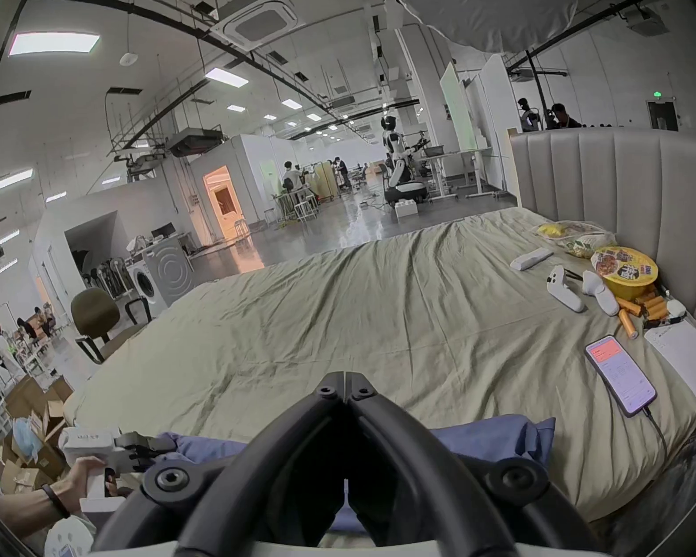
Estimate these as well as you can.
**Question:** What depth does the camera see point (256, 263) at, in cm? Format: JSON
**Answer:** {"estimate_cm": 381.3}

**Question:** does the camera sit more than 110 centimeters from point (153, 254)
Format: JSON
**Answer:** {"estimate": true}

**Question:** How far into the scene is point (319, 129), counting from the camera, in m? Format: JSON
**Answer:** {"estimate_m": 6.650}

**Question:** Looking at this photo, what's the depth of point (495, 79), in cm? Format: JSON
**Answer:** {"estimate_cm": 190.2}

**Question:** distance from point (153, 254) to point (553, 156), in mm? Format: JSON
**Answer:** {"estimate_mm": 3306}

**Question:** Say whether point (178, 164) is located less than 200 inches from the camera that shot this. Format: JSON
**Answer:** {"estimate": false}

